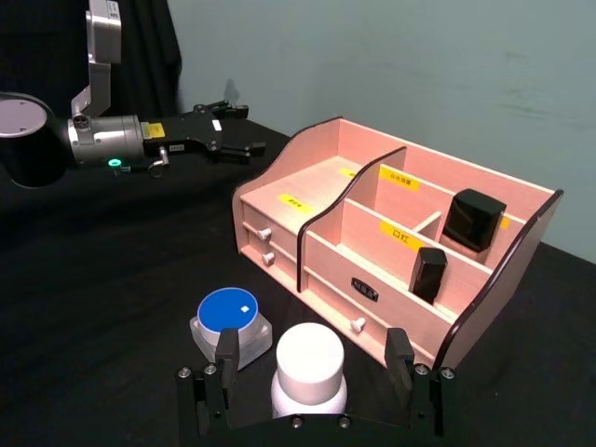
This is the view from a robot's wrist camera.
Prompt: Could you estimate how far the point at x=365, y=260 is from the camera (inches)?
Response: about 15.6 in

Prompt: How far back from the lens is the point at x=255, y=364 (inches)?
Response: about 13.6 in

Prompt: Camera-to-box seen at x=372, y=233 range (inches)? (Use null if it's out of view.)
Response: about 14.7 in

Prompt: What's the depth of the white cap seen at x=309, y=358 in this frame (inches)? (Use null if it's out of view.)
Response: about 7.4 in

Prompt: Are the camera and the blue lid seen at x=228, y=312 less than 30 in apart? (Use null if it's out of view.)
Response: yes

